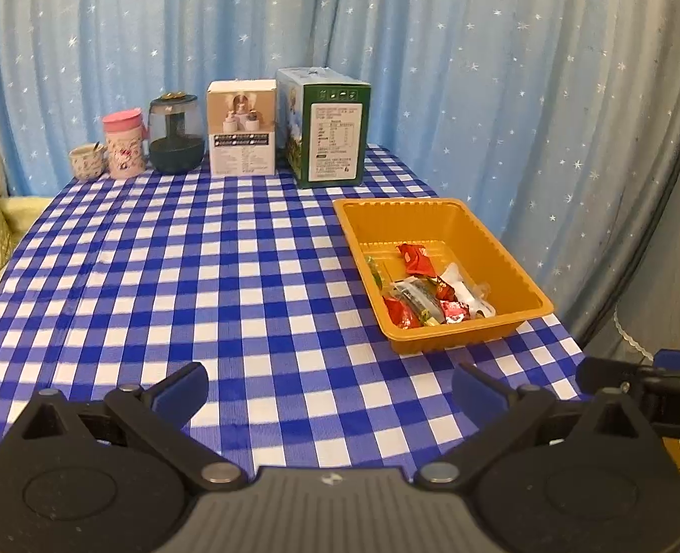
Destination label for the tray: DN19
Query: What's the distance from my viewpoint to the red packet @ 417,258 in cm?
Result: about 50.5 centimeters
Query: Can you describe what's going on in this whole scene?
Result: A gripper reaches over a table covered with a checkered cloth, where a plastic tray holds several small wrapped items and crumpled wrappers. Two printed boxes, a pink-lidded container, a see-through container with a dark base and a small cup stand at the far end. Pale blue curtains with a star pattern hang behind and beside the table.
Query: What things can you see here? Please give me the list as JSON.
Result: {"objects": ["checkered tablecloth", "plastic tray", "small wrapped items", "printed boxes", "pink-lidded container", "see-through container", "small cup", "curtains", "gripper"]}
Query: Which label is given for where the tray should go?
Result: The tray should go to DN19.
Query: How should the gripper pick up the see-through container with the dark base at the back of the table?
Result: Grip it gently around its sides and keep it upright, since it looks breakable.
